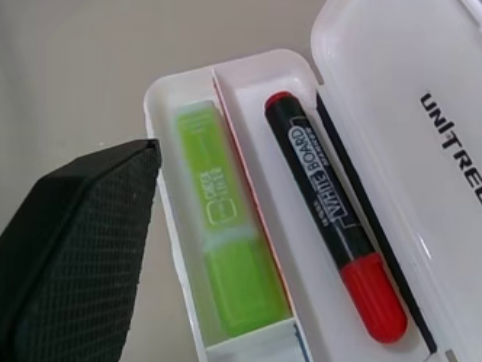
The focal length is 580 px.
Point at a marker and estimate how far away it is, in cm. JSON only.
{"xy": [360, 263], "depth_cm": 23.0}
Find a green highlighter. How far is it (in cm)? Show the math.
Position in the image: (247, 288)
Edge pixels: (196, 226), (249, 208)
Apparent size = √((249 − 196)² + (226 − 208)²) = 56 px
Physical size ≈ 2.4 cm
Distance = focal length × physical size / apparent size = 580 × 2.4 / 56 = 24.9 cm
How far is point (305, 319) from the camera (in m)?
0.227
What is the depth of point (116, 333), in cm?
7.9
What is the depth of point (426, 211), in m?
0.240
